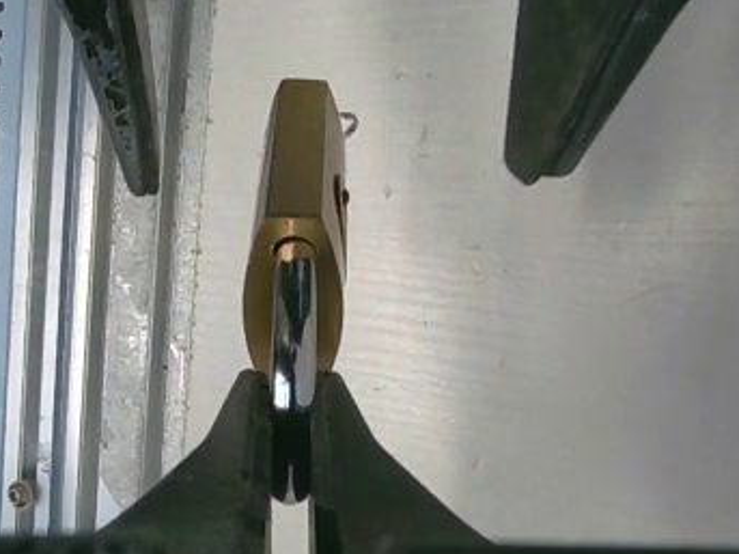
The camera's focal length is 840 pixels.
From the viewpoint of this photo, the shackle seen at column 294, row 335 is 131mm away.
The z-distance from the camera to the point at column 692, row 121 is 228mm.
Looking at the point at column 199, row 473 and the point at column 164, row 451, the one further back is the point at column 164, row 451.
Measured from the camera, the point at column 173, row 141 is 297mm away.
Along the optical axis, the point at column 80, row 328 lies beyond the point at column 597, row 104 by 179mm.
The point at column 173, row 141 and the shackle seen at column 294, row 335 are 185mm apart.
